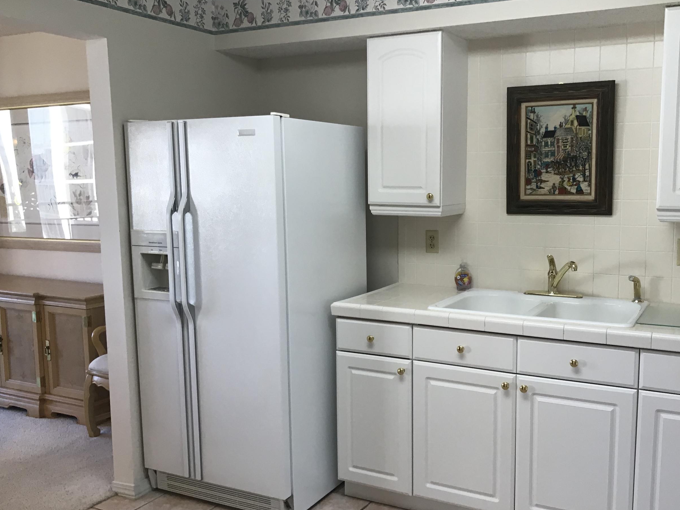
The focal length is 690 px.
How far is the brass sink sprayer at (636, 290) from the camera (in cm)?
298.4
